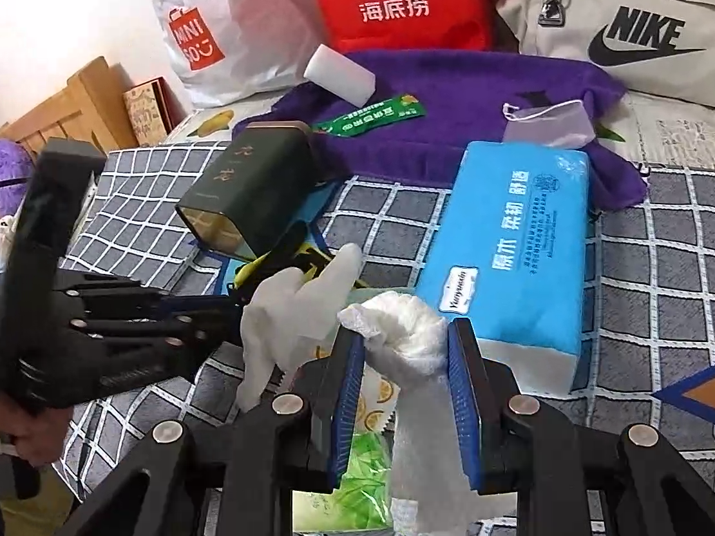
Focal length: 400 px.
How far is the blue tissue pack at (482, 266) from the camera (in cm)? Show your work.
Real size ~ 8.4 cm
Edges: (426, 263), (584, 272)
Size in pixels = sqrt((584 - 426)**2 + (272 - 263)**2) = 158 px
Distance from the camera = focal length * real size / size in pixels = 400 * 8.4 / 158 = 21.3 cm
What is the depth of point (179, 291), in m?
0.310
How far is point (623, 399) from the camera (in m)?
0.182
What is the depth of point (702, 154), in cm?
30.8
